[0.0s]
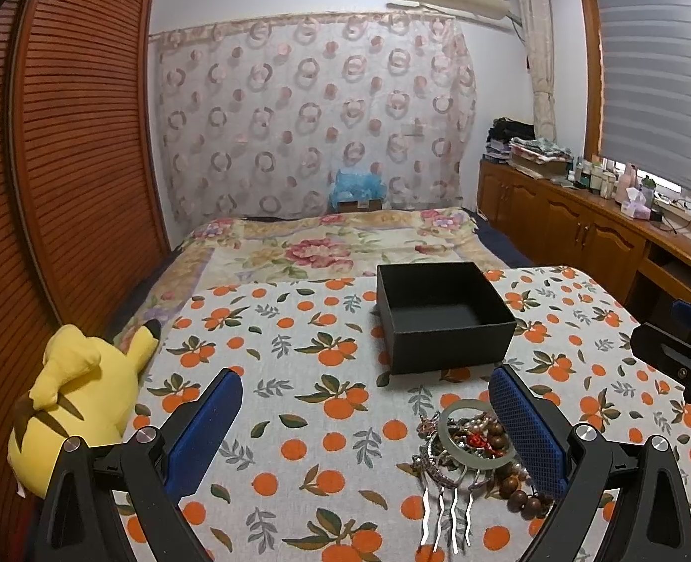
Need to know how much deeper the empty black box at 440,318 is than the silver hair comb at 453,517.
8.0in
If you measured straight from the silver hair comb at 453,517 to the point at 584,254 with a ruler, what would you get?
61.2in
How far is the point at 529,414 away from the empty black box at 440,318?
11.8in
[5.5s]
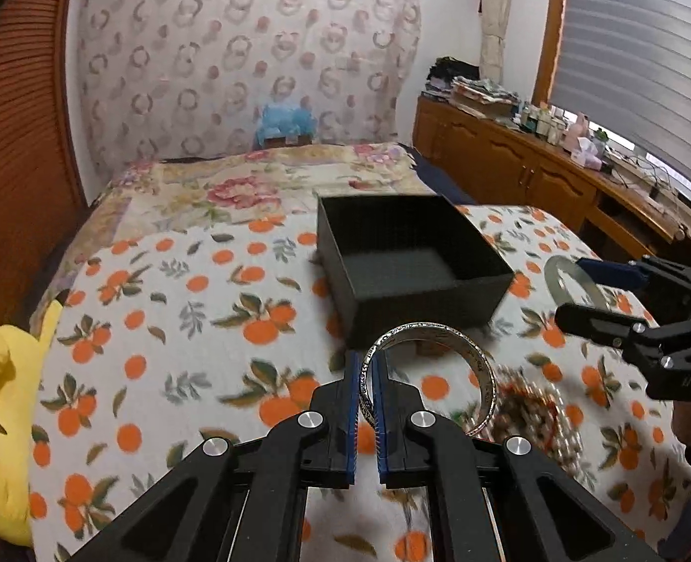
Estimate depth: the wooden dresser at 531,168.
48.6in
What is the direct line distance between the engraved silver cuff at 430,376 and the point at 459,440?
5.8in
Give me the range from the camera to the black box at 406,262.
11.7in
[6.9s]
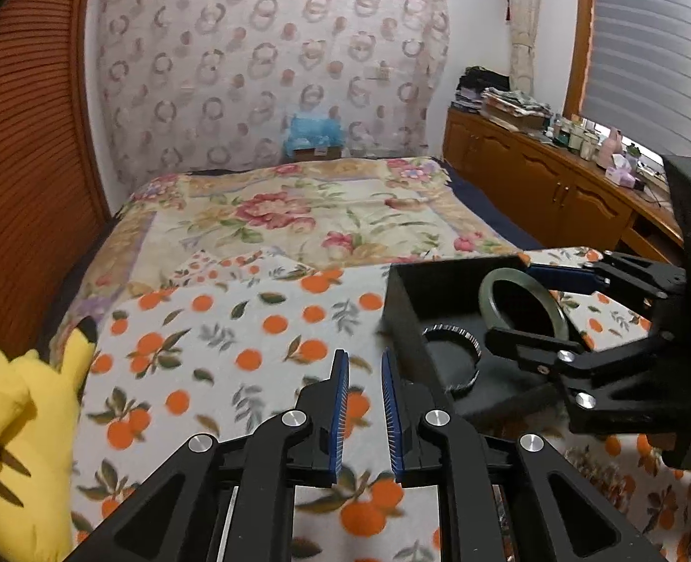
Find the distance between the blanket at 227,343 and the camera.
9.3in
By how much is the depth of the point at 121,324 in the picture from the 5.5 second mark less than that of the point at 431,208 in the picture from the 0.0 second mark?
77.5in
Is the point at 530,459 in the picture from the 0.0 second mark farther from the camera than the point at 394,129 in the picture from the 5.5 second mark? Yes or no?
no
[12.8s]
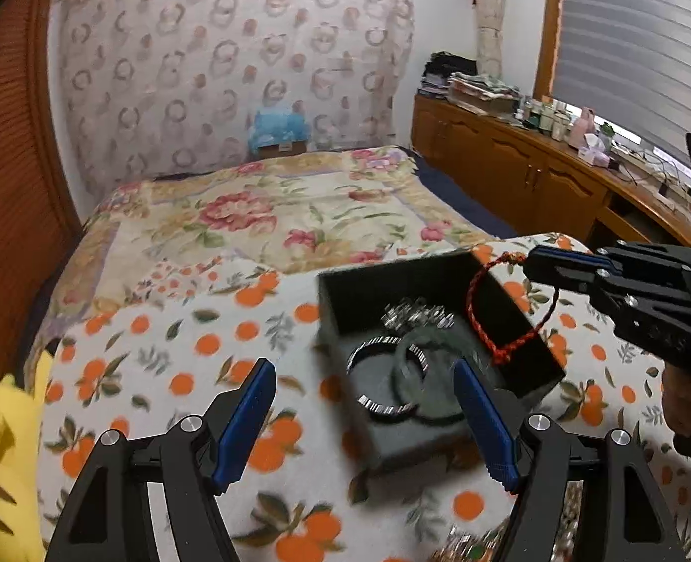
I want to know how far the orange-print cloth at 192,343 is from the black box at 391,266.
6.7in
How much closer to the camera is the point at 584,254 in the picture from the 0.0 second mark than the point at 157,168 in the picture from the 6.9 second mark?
18.5in
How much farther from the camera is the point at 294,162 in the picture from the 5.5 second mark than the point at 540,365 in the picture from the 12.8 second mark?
41.8in
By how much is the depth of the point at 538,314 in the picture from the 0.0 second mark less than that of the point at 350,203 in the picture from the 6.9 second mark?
27.4in
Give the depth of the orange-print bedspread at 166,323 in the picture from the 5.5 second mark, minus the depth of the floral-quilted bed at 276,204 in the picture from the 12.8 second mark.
-30.3in
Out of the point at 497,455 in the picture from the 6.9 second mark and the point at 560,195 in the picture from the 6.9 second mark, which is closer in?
the point at 497,455 in the picture from the 6.9 second mark
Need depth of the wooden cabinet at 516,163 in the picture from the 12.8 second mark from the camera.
50.3in
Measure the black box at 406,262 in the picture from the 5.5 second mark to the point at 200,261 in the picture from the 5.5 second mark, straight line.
7.9in
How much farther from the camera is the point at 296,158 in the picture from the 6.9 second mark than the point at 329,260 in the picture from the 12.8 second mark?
39.8in
